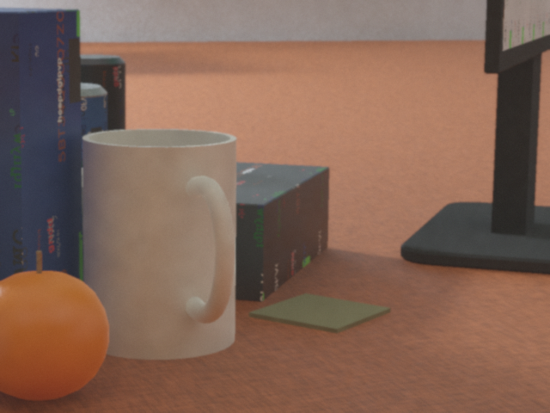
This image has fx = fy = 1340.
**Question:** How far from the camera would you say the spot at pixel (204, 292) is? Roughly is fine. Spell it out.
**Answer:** sixty-eight centimetres

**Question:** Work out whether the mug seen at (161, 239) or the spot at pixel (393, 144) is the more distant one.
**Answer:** the spot at pixel (393, 144)

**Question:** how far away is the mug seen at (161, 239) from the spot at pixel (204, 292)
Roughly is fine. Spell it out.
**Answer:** four centimetres

